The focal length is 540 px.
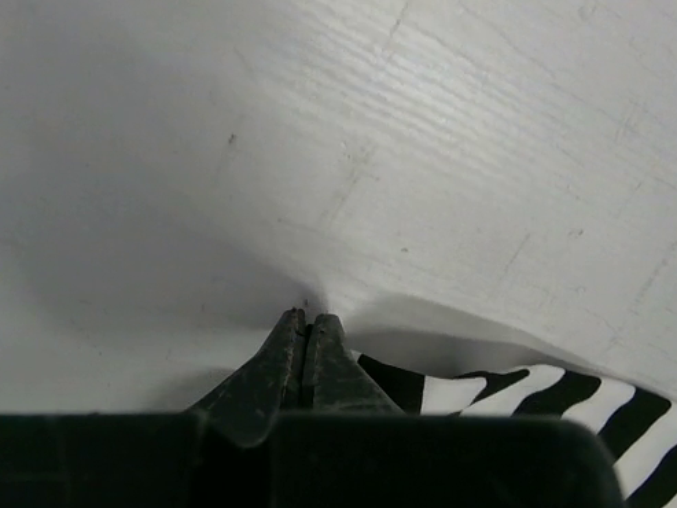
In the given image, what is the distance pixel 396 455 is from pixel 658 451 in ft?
0.717

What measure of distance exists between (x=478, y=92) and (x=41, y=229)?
11.3 centimetres

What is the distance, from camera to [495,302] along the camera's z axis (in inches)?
6.45

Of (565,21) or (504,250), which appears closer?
(565,21)

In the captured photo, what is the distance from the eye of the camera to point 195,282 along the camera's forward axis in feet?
0.468

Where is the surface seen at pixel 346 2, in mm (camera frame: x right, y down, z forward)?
(2, -57, 123)

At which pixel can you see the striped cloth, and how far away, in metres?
[673,440], 0.204 metres

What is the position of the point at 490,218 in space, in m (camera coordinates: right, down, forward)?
(0.043, -0.010, 0.152)

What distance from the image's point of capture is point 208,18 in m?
0.119

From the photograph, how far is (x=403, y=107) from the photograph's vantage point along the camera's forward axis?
13.5 cm

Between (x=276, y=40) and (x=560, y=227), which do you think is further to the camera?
(x=560, y=227)

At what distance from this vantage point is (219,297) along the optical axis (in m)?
0.146

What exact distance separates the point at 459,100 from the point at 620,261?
3.00 inches

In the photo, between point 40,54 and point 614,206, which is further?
point 614,206

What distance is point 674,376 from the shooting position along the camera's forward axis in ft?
0.631

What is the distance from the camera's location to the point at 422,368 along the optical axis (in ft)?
0.554

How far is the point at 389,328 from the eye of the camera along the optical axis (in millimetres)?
160
